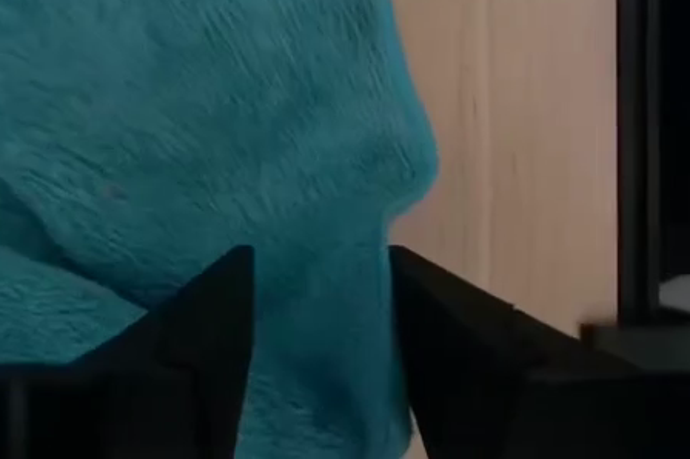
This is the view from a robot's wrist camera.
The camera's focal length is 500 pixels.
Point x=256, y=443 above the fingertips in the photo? No
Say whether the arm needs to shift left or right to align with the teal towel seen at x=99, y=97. Left
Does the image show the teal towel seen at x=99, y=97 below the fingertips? No
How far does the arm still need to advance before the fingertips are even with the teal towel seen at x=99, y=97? Approximately 3.1 centimetres
